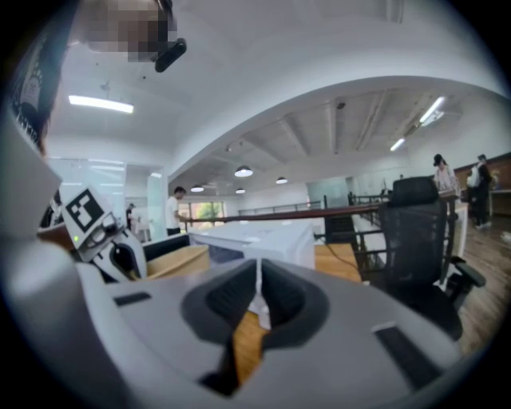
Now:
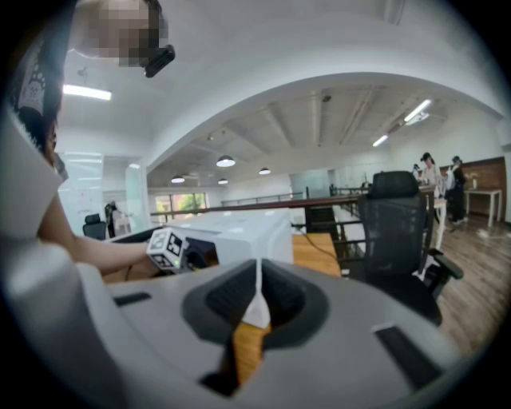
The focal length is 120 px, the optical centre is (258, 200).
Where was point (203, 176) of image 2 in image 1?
[221, 186]
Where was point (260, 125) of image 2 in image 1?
[276, 135]
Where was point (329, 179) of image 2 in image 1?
[347, 187]
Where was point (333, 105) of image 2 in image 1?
[347, 111]
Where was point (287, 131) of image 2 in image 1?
[303, 140]
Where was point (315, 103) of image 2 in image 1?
[330, 111]
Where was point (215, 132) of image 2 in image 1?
[233, 143]
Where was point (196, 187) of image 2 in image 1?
[215, 196]
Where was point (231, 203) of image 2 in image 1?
[248, 212]
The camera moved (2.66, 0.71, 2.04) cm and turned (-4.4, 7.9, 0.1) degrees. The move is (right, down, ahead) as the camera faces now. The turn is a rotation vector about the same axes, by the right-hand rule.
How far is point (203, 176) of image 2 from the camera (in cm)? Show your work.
Match in image 1: (221, 186)
Lens distortion: small
Corrected for the turn = (221, 186) rotated by (4.4, -7.9, -0.1) degrees = (201, 176)
Shift in x = 201 - 203 = -2 px, too small to triangulate
Depth: about 575.5 cm
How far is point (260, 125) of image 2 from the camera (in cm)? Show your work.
Match in image 1: (276, 135)
Lens distortion: too large to triangulate
Depth: about 371.9 cm
